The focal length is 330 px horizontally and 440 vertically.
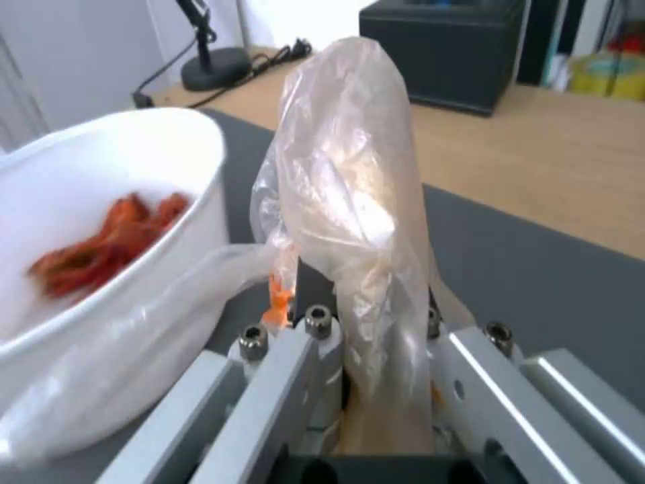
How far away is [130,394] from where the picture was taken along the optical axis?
8.08 inches

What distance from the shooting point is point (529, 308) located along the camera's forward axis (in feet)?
0.860

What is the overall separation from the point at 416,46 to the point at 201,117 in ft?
1.028

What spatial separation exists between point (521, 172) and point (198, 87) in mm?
587

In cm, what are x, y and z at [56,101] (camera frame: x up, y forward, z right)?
(26.8, 82.3, -68.2)

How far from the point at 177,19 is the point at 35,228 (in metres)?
0.804

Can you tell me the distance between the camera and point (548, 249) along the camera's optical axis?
0.299 meters

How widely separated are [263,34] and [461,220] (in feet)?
2.213

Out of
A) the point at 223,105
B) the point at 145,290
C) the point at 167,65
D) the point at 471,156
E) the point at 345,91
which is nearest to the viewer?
the point at 345,91

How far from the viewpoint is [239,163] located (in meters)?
0.455

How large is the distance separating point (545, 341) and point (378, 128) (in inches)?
8.12

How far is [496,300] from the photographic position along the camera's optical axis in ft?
0.885

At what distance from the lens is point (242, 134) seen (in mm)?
511

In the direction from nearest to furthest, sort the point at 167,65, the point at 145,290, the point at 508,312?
the point at 145,290
the point at 508,312
the point at 167,65

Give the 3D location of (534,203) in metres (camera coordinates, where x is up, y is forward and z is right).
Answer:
(0.031, 0.340, 0.220)

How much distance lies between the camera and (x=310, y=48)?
2.388 feet

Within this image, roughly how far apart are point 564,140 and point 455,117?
134mm

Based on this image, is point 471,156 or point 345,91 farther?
point 471,156

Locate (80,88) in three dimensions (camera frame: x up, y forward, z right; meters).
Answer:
(0.309, 0.864, -0.652)

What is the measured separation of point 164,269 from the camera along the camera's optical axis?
0.188 metres

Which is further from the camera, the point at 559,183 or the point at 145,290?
the point at 559,183

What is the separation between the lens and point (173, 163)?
341 millimetres

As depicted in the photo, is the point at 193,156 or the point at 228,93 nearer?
the point at 193,156
